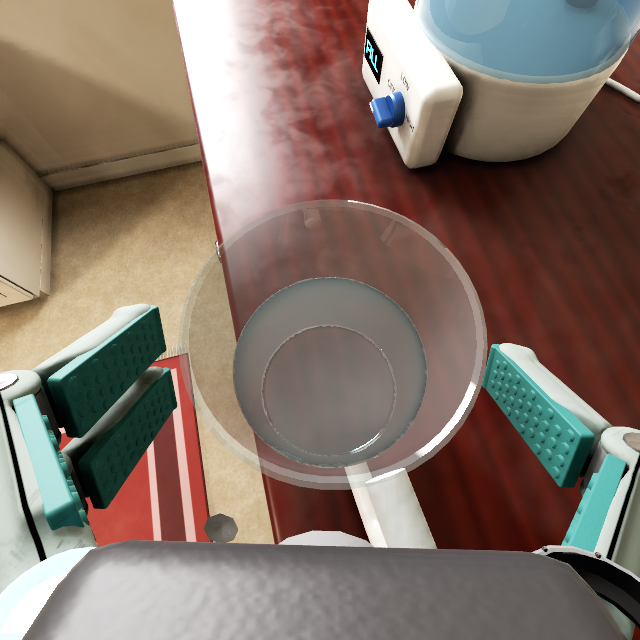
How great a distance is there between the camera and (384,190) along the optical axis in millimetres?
285

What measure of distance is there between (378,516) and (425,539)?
0.040ft

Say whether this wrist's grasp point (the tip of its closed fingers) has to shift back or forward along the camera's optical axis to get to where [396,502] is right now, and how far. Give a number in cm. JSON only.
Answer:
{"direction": "back", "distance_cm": 4.4}

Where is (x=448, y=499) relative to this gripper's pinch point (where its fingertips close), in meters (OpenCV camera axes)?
(0.072, 0.088, 0.068)

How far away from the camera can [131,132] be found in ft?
4.481

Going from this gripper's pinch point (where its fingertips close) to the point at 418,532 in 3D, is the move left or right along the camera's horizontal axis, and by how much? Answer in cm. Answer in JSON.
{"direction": "right", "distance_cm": 2.2}

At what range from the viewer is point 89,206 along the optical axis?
1.465 meters

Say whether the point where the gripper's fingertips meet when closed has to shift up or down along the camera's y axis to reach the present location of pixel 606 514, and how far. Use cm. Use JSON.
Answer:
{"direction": "down", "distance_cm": 2.1}

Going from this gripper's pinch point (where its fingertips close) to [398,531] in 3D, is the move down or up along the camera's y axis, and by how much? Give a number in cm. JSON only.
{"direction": "down", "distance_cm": 3.7}

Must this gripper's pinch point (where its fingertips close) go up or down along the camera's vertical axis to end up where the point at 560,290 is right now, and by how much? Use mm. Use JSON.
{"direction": "up", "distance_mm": 37}

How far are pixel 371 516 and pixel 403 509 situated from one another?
95 mm

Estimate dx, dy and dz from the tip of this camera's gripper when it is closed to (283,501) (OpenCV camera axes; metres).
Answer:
(-0.024, 0.089, 0.068)

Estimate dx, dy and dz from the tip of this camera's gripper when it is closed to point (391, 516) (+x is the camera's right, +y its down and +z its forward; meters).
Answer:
(0.016, 0.034, -0.044)

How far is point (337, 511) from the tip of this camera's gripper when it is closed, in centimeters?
11.5

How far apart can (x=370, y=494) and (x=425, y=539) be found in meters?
0.016

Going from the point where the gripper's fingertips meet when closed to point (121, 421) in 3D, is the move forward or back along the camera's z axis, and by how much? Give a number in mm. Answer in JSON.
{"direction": "back", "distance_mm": 26}

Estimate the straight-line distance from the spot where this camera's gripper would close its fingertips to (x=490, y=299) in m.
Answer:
0.168

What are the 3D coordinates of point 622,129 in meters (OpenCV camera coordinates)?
(0.269, -0.169, 0.307)

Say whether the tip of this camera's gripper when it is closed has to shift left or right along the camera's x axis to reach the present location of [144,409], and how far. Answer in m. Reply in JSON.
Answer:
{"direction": "left", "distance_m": 0.062}

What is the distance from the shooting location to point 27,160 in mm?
1357
